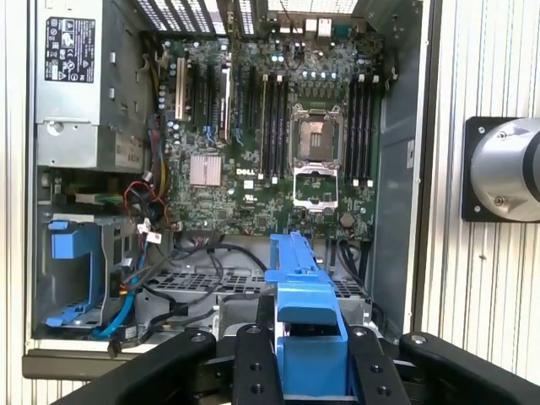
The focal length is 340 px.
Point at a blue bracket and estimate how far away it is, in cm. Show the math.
Location: (312, 362)
Edge pixels: (277, 319), (339, 310)
Size in pixels = √((339 − 277)² + (319 − 310)²) = 63 px
Actual size ≈ 2.1 cm
Depth = focal length × actual size / size in pixels = 340 × 2.1 / 63 = 11.3 cm
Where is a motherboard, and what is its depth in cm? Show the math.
Location: (268, 121)
Edge pixels: (263, 234), (272, 33)
Size in pixels = √((272 − 263)² + (234 − 33)²) = 201 px
Actual size ≈ 29.4 cm
Depth = focal length × actual size / size in pixels = 340 × 29.4 / 201 = 49.7 cm
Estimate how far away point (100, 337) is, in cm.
35.8
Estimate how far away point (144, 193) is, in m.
0.44
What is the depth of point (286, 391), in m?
0.10
